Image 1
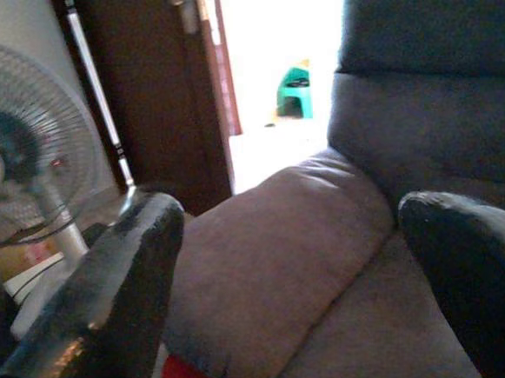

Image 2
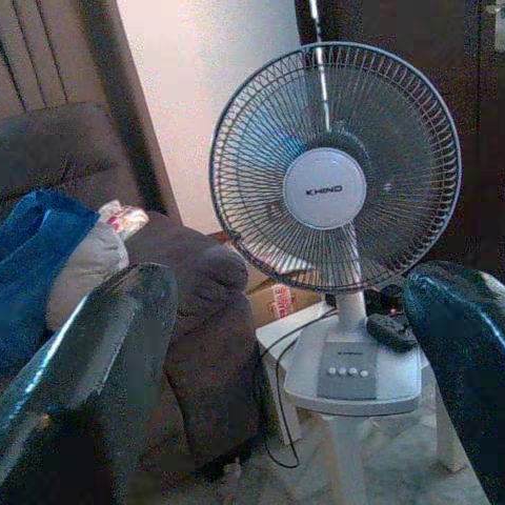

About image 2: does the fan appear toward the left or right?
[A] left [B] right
B
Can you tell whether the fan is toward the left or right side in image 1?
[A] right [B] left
B
